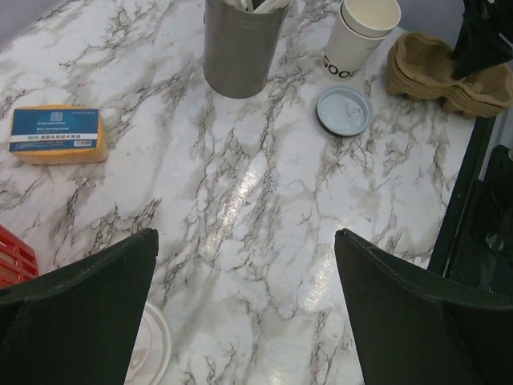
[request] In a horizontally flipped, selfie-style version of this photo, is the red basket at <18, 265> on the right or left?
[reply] right
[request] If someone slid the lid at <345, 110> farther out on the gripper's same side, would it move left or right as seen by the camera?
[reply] right
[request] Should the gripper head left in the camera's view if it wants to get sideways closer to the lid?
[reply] no
